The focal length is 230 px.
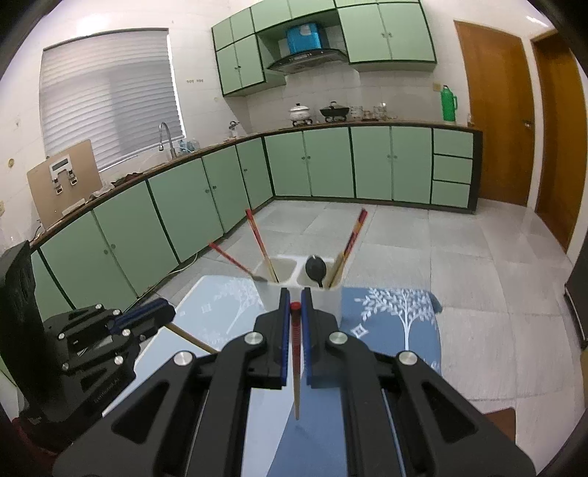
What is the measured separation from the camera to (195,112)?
2.002m

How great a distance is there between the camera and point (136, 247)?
4.053ft

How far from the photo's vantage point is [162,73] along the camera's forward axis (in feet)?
4.941

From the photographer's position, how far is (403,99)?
179.9 cm

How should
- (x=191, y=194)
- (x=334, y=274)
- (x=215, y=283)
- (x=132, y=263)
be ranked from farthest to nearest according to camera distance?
(x=191, y=194)
(x=132, y=263)
(x=215, y=283)
(x=334, y=274)

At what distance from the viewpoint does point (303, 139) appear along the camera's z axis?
6.696 feet

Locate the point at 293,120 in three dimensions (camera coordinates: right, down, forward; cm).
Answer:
(-1.3, -128.2, 218.9)

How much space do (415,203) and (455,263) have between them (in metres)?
0.854

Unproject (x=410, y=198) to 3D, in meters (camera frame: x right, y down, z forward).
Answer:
(1.063, -0.381, 1.847)

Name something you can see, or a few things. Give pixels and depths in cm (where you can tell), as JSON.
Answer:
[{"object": "black spoon", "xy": [316, 270], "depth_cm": 38.2}, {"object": "white two-compartment utensil holder", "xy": [333, 299], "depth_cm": 33.7}, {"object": "red-patterned chopstick", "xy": [295, 352]}, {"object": "blue tablecloth", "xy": [397, 323], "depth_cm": 37.4}]

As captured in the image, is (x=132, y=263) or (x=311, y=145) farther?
(x=311, y=145)

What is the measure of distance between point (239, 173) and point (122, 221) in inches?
45.80

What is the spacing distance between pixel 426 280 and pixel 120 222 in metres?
1.880

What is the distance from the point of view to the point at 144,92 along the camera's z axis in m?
1.424

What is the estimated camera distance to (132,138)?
147.3 centimetres

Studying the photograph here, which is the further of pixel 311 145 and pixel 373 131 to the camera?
pixel 311 145

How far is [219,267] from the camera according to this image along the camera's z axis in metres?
1.568

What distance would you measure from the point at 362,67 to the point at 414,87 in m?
0.584
